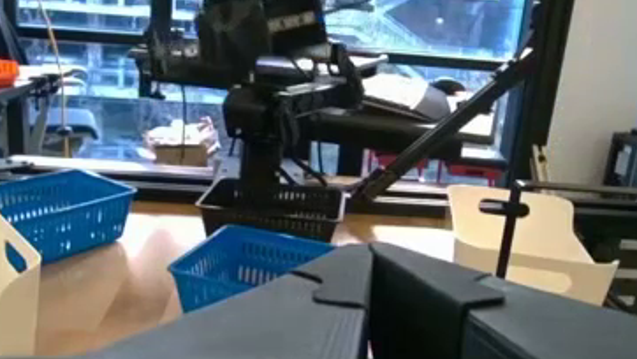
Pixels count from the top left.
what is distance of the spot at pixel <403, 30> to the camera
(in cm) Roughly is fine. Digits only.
306
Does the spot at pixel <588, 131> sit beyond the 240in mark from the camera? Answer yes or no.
no
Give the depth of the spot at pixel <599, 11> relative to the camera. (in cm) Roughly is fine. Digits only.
295
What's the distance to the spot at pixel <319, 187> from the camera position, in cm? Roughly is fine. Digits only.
74
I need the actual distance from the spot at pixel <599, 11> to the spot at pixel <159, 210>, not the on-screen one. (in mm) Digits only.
2911
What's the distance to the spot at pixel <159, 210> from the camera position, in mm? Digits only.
756
